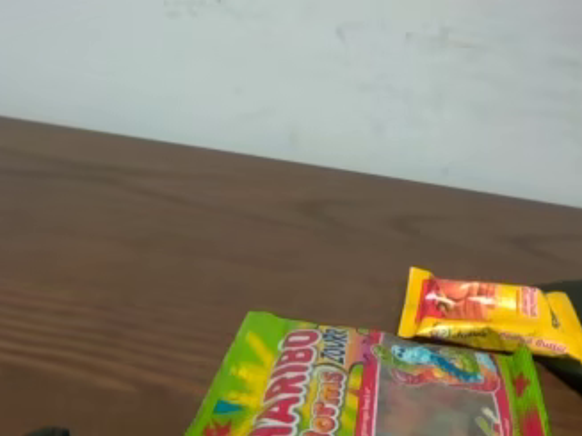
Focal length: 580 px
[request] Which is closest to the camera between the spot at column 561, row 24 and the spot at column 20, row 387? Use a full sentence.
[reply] Of the spot at column 561, row 24 and the spot at column 20, row 387, the one in front from the camera's view is the spot at column 20, row 387.
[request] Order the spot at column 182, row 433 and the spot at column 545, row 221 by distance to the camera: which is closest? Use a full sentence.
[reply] Of the spot at column 182, row 433 and the spot at column 545, row 221, the shallower in depth is the spot at column 182, row 433.
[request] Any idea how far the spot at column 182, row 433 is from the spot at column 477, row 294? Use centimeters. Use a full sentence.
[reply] The direct distance between the spot at column 182, row 433 and the spot at column 477, row 294 works out to 21 centimeters.
